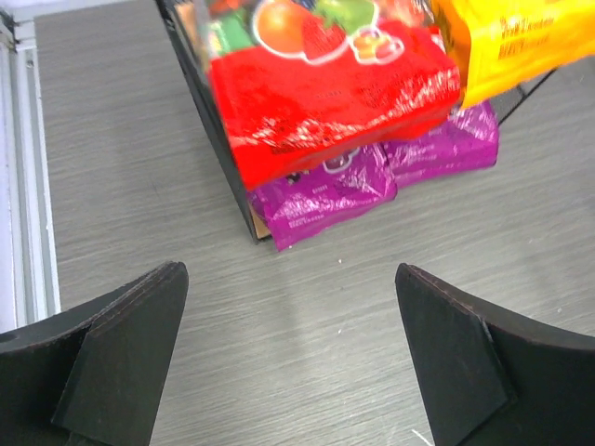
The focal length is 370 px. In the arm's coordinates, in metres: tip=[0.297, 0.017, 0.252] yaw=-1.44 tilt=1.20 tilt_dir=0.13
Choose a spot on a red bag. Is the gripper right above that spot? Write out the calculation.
Red bag: pixel (333, 78)
Spot straight below the gripper: (288, 316)
Offset right in the image: about 0.024 m
Offset up in the image: about 0.111 m
Image right, in the arm's axes = (cos(yaw), sin(yaw)) = (cos(-1.44), sin(-1.44)) = (0.130, -0.991)
Image up, in the arm's axes = (-sin(yaw), cos(yaw)) = (0.991, 0.130)
Move = offset right * image right + offset up * image up = 0.024 * (0.130, -0.991) + 0.111 * (0.991, 0.130) = (0.113, -0.009) m
New position = tip + move = (0.297, 0.017) + (0.113, -0.009) = (0.410, 0.008) m
Distance to move = sqrt(0.113^2 + (-0.009)^2) = 0.113 m
Lined up (within 0.02 m)? 0.113 >= 0.02, so no
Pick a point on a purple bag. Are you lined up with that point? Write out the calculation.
Purple bag: pixel (302, 203)
Spot straight below the gripper: (288, 316)
Offset right in the image: about 0.012 m
Offset up in the image: about 0.091 m
Image right, in the arm's axes = (cos(yaw), sin(yaw)) = (cos(-1.44), sin(-1.44)) = (0.130, -0.991)
Image up, in the arm's axes = (-sin(yaw), cos(yaw)) = (0.991, 0.130)
Move = offset right * image right + offset up * image up = 0.012 * (0.130, -0.991) + 0.091 * (0.991, 0.130) = (0.092, 0.000) m
New position = tip + move = (0.297, 0.017) + (0.092, 0.000) = (0.389, 0.017) m
Distance to move = sqrt(0.092^2 + 0.000^2) = 0.092 m
Lined up (within 0.02 m)? 0.092 >= 0.02, so no
